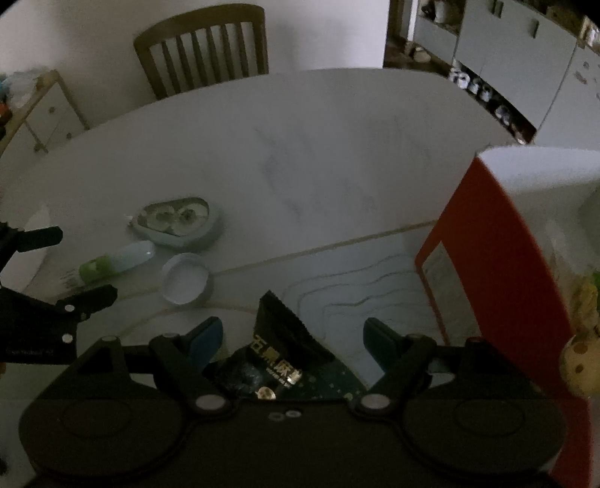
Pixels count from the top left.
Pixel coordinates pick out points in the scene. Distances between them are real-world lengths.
Point 461,103 and point 287,453 sit about 44.1 cm from each other.
From the viewpoint of this photo, point 239,189 is 23.9 cm away.
Of point 287,453 and point 418,222, the camera is farther from point 418,222.
The distance of point 418,222 from point 446,224 is about 7.5 cm.
The nearer to the camera, of point 374,476 and point 192,169, is point 374,476.
